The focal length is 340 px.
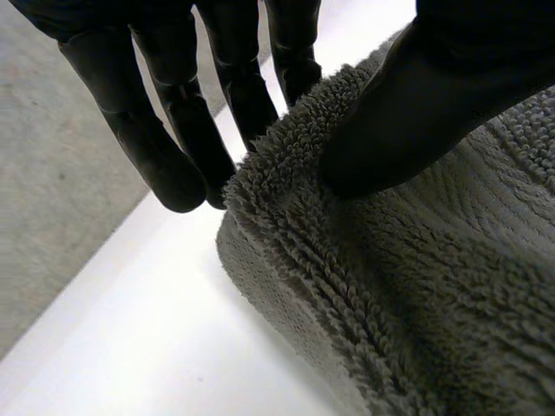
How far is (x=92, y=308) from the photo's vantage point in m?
0.355

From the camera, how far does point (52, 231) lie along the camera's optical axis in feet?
1.516

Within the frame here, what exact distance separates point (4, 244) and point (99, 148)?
0.171m

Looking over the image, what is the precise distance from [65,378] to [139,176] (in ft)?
0.982

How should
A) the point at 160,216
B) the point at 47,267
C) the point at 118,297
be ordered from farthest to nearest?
the point at 47,267 → the point at 160,216 → the point at 118,297

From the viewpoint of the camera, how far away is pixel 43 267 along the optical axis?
0.462 metres

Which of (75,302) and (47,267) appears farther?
(47,267)

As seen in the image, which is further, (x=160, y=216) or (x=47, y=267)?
(x=47, y=267)

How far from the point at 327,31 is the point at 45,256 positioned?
1.589 ft

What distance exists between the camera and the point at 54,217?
461 millimetres

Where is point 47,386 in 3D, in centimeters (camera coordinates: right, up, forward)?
(-20.6, -15.6, 30.0)

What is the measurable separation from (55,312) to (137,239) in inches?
6.12

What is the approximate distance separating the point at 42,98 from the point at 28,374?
32.9 cm

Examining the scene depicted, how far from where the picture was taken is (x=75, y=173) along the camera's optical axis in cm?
46.7

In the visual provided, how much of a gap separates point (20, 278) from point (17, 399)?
0.180 m

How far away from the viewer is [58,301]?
0.458 meters

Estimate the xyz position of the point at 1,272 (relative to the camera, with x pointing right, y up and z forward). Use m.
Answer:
(-0.360, -0.080, 0.438)

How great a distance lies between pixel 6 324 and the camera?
1.476ft

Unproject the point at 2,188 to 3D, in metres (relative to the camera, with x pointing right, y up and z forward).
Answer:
(-0.348, 0.028, 0.426)

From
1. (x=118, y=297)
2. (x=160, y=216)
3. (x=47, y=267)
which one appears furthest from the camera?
(x=47, y=267)

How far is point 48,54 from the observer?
43.1cm

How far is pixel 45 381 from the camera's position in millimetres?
309
